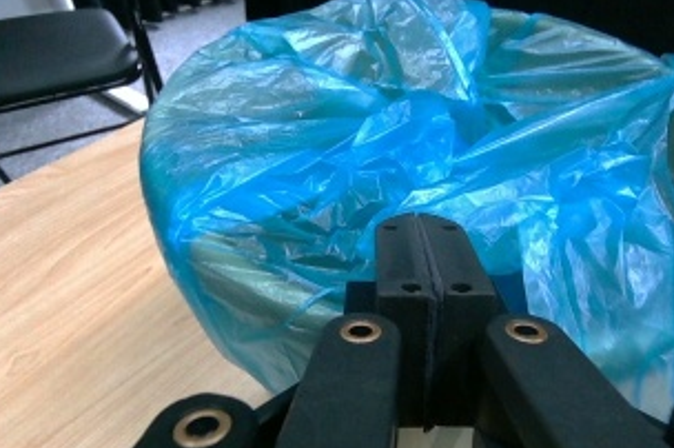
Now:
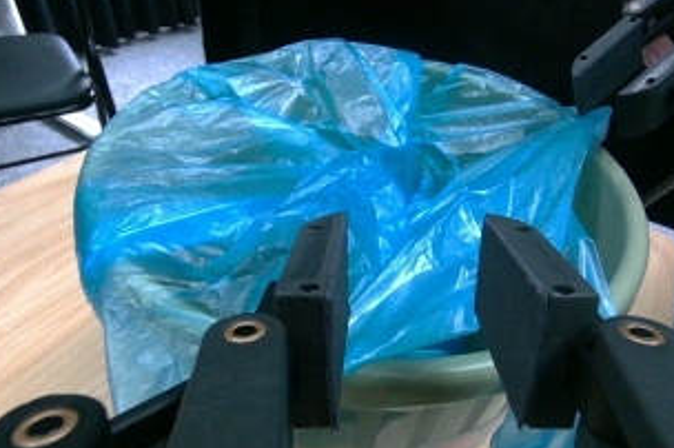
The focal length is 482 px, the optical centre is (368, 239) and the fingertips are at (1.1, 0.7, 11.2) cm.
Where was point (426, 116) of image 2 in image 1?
[494, 75]
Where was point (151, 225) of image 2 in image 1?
[235, 185]
